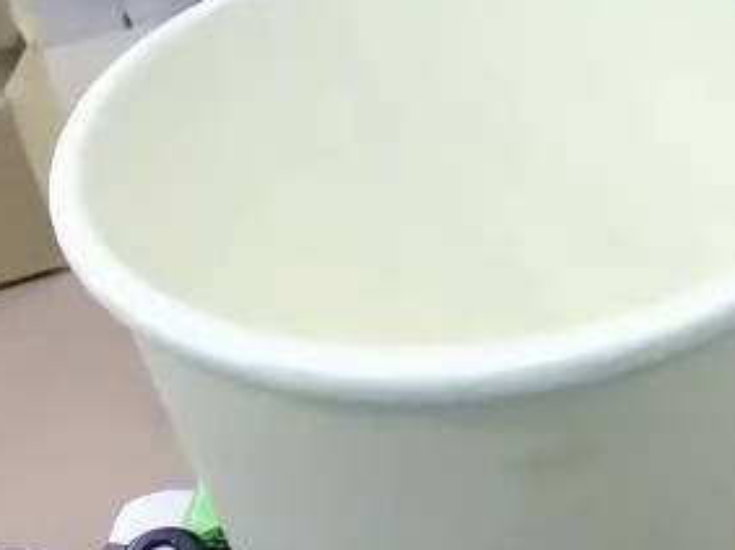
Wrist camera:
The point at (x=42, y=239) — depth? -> approximately 442 millimeters
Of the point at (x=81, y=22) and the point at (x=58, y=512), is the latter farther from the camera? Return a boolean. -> false
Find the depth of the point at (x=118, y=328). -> approximately 406 millimeters
